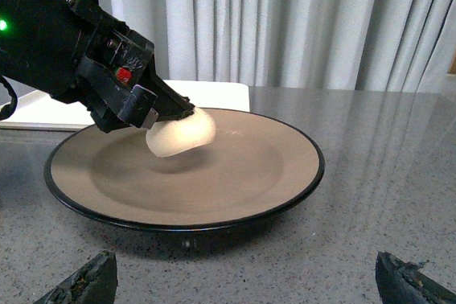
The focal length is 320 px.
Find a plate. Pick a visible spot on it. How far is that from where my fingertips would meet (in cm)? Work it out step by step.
Where the fingertips would meet: at (238, 261), depth: about 10.0 cm
Plate: at (262, 166), depth: about 29.5 cm
Forward = object depth - fingertip depth = 29.5 - 10.0 = 19.5 cm
Right of the fingertips: about 3.7 cm
Down from the fingertips: about -4.4 cm
Total distance = sqrt(forward^2 + right^2 + down^2) = sqrt(19.5^2 + 3.7^2 + (-4.4)^2) = 20.3 cm
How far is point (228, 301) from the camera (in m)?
0.195
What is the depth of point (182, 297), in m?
0.197
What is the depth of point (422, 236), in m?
0.253
